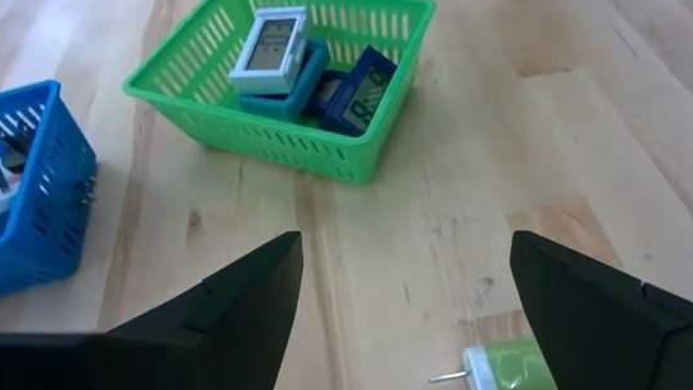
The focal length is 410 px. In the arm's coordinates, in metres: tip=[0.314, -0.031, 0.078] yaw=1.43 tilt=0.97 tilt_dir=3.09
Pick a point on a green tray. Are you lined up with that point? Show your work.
Green tray: at (359, 18)
Where the gripper would land if lowered vertically: (423, 333)
Gap right in the image ~ -0.025 m
Gap up in the image ~ 0.177 m
Image right, in the arm's axes = (cos(yaw), sin(yaw)) = (cos(1.43), sin(1.43)) = (0.140, 0.990)
Image up, in the arm's axes = (-sin(yaw), cos(yaw)) = (-0.990, 0.140)
Move = gap right * image right + gap up * image up = -0.025 * (0.140, 0.990) + 0.177 * (-0.990, 0.140) = (-0.179, 0.000) m
New position = tip + move = (0.314, -0.031) + (-0.179, 0.000) = (0.135, -0.031) m
Length of the move = sqrt((-0.179)**2 + 0.000**2) = 0.179 m
Lined up (within 0.02 m)? 0.179 >= 0.02, so no
